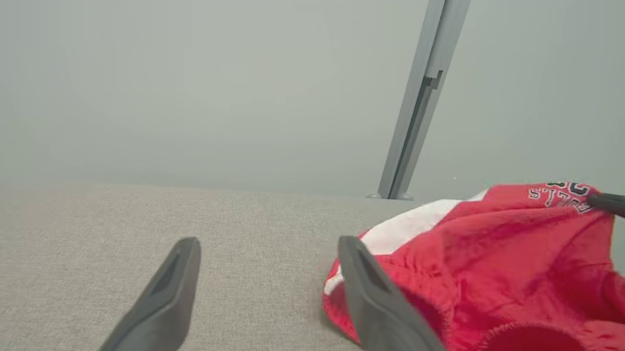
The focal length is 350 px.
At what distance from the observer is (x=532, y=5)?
69.7 cm

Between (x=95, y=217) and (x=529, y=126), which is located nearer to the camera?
(x=95, y=217)

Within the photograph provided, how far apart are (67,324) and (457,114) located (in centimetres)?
73.9

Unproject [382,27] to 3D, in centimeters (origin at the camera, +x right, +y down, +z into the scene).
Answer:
(11.9, -25.8, 66.2)

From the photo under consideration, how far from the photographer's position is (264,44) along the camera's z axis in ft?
2.08

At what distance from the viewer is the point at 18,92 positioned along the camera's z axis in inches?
22.63

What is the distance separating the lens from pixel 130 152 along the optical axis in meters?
0.65

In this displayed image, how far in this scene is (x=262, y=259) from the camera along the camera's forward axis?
0.946 ft

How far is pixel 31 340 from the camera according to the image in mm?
182

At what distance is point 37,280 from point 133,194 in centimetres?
16.4

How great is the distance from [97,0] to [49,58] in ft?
0.42

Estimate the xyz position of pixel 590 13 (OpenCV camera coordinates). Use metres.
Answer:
(0.511, -0.298, 0.716)

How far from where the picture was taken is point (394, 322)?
7.2 cm

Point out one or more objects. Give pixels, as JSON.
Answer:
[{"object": "garment", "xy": [501, 292]}]

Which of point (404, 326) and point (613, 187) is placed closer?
point (404, 326)

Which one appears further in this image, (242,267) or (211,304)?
(242,267)

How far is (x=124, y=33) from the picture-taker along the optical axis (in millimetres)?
584
